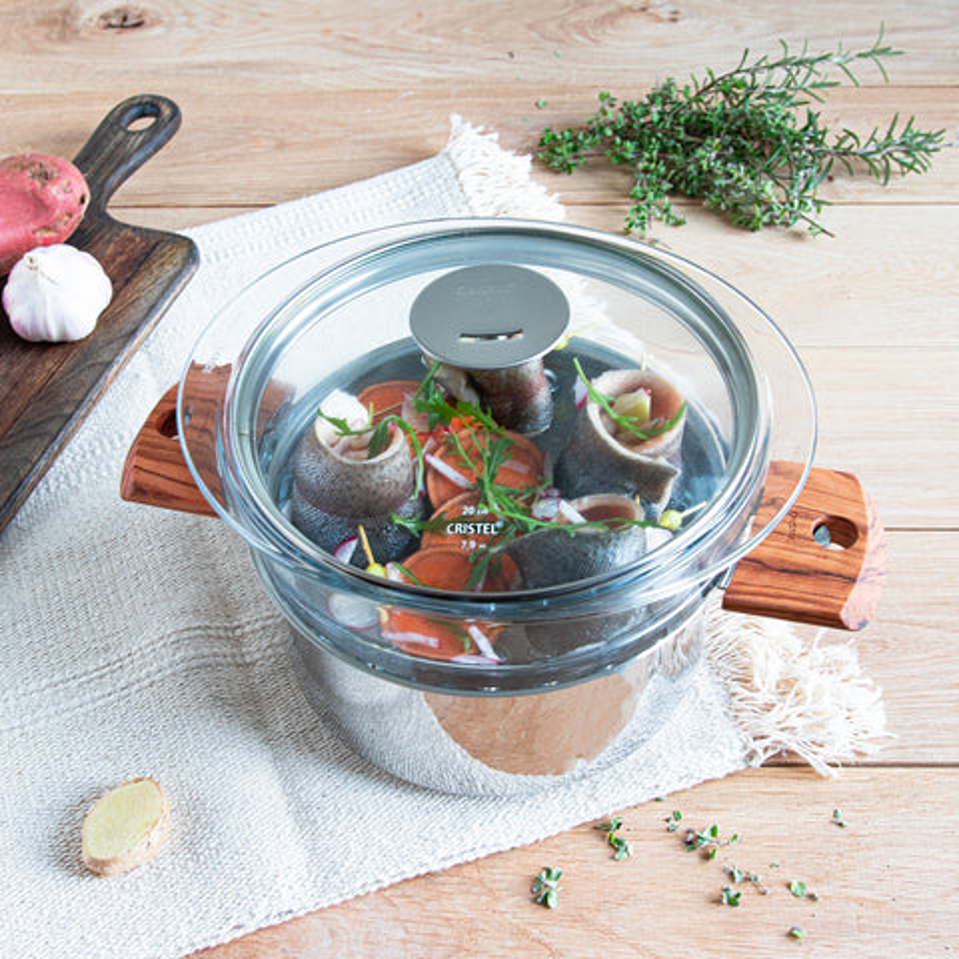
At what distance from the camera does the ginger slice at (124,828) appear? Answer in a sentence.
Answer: It's 706 millimeters away.
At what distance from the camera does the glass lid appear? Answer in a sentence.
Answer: It's 697 millimeters away.
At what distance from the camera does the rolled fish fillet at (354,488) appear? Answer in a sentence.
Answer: It's 672 millimeters away.
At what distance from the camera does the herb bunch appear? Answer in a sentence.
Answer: It's 993 millimeters away.
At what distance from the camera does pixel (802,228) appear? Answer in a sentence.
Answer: It's 991 millimeters away.
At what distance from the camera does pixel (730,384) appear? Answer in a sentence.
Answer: It's 701 millimeters away.
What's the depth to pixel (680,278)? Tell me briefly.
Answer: Depth: 722 millimeters.
